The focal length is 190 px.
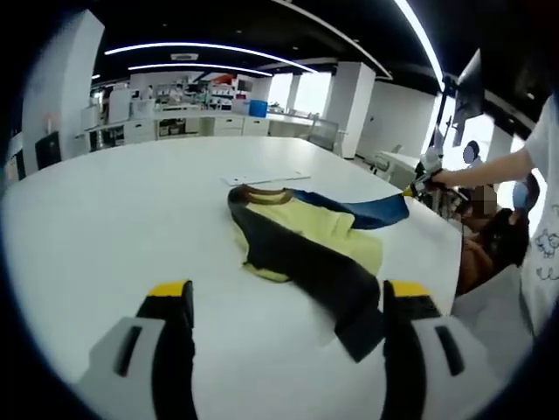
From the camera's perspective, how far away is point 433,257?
36.1 centimetres

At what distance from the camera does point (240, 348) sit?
0.516 feet

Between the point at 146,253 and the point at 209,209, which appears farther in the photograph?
the point at 209,209

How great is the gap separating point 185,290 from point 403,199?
2.547 feet

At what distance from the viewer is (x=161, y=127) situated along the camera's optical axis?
11.435 feet

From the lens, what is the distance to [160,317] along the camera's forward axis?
0.06 meters

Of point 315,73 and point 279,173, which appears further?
point 315,73

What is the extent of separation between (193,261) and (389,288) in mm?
262

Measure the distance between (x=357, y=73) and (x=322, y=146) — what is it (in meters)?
2.54

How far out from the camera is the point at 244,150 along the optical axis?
0.79 meters

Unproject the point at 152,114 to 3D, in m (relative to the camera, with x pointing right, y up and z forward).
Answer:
(-1.641, 1.115, 1.597)

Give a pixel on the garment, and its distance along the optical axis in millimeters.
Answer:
(307, 245), 260 millimeters

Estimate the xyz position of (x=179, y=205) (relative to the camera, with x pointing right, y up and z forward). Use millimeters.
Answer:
(-236, 1, 358)

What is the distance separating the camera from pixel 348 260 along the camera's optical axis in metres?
0.24

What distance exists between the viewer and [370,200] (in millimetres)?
580

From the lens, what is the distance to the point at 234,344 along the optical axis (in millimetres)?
160

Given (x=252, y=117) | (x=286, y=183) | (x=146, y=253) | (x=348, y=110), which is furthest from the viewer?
(x=348, y=110)

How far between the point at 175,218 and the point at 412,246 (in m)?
0.56
